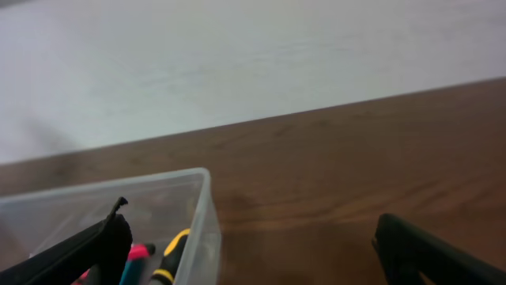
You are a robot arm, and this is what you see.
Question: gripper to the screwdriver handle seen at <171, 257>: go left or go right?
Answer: Pretty sure it's left.

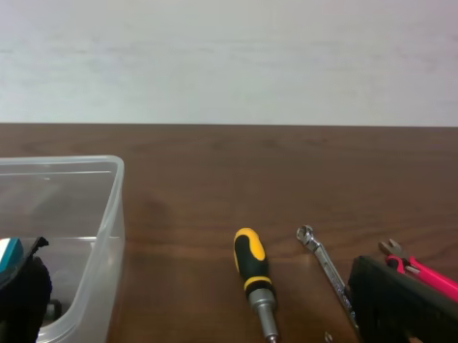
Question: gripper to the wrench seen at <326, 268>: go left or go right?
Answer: Pretty sure it's right.

